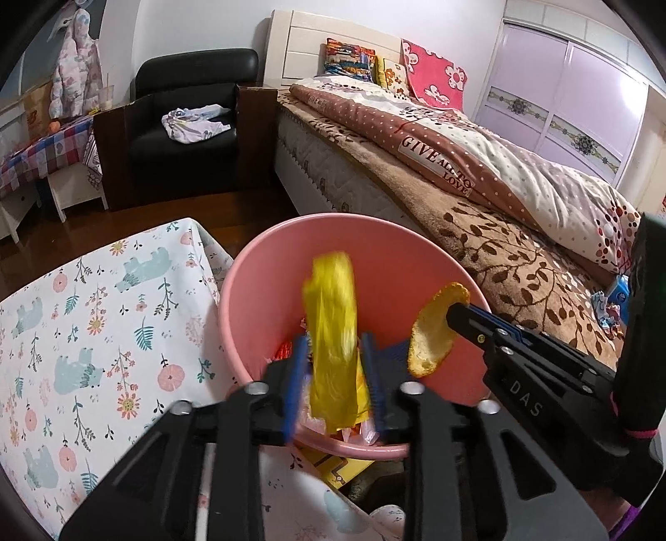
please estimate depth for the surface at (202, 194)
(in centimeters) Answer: Roughly 112.1cm
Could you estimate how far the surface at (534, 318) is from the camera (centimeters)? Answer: Roughly 25.5cm
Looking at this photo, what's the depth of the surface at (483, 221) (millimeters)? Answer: Roughly 376mm
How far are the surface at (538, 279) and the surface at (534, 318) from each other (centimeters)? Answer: Roughly 7.4cm
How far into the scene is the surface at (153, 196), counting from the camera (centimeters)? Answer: Roughly 99.6cm
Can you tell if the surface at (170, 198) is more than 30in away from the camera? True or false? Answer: True
